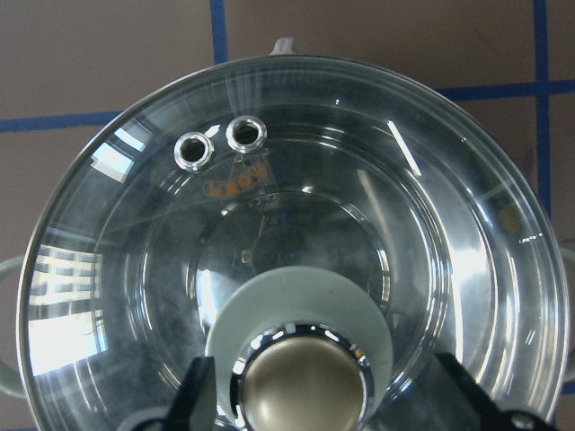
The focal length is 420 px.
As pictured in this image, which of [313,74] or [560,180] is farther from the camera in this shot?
[560,180]

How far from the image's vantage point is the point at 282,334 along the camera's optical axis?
0.436 feet

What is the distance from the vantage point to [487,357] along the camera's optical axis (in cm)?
20.3

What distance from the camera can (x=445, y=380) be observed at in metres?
0.13

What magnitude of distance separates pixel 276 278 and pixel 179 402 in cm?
5.3

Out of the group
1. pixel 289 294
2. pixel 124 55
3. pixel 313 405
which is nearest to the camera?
pixel 313 405

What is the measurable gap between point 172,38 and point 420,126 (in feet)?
0.68

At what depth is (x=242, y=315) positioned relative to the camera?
15.0 centimetres

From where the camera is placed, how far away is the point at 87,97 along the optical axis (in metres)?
0.30

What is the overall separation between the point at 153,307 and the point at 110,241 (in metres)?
0.05

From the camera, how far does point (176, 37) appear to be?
0.995 ft

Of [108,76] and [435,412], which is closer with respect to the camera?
[435,412]

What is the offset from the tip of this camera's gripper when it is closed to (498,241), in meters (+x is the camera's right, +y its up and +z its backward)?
(0.084, 0.047, -0.032)

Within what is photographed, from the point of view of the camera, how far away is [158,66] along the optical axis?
0.30 m

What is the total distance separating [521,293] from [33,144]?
330 millimetres

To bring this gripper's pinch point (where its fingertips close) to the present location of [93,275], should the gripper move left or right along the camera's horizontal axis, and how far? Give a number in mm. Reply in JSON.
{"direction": "left", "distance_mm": 107}

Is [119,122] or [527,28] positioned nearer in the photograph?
[119,122]

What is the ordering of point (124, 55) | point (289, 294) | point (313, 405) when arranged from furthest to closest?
point (124, 55) → point (289, 294) → point (313, 405)

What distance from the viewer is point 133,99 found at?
30.6 centimetres

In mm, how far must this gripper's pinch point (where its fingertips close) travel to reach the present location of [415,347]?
116

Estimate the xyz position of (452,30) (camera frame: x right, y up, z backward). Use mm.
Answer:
(118, 135, -307)

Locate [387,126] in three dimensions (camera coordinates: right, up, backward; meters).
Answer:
(0.045, 0.041, -0.196)

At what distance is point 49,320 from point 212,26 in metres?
0.23

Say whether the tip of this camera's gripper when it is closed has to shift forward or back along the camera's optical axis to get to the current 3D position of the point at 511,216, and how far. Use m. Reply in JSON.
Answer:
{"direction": "forward", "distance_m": 0.022}

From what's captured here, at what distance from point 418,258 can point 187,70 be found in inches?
8.24

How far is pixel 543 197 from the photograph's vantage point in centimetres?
31.7

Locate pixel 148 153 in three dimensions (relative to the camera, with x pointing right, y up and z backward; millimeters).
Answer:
(-68, 28, -195)
